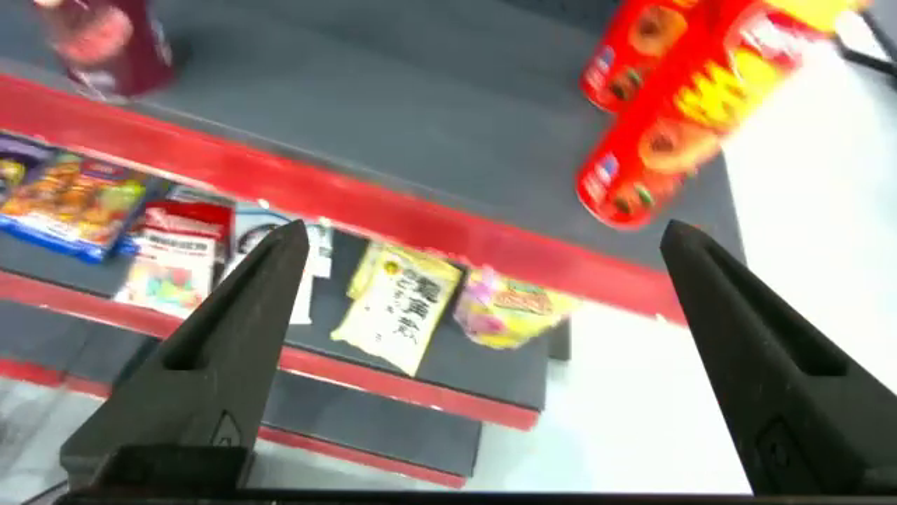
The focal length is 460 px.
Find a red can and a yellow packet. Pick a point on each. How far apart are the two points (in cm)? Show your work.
Red can: pixel (733, 56), depth ≈ 24.0 cm
Yellow packet: pixel (394, 314), depth ≈ 70.4 cm
Offset across the image ≈ 30.5 cm
Depth offset = 70.4 - 24.0 = 46.4 cm
Distance = √(offset across the image² + depth offset²) = √(30.5² + 46.4²) = 55.5 cm
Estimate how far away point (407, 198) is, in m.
0.33
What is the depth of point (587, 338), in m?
1.37
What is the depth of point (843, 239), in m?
1.86
